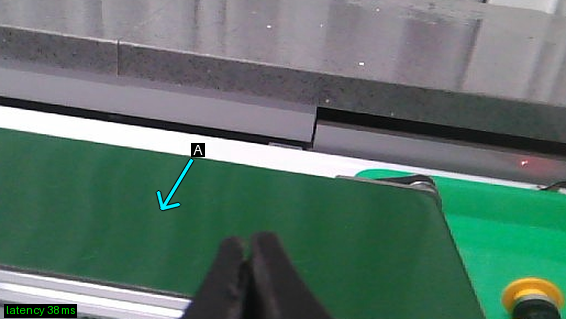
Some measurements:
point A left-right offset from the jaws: 5.9 centimeters to the left.
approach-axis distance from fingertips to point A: 21.4 centimeters.
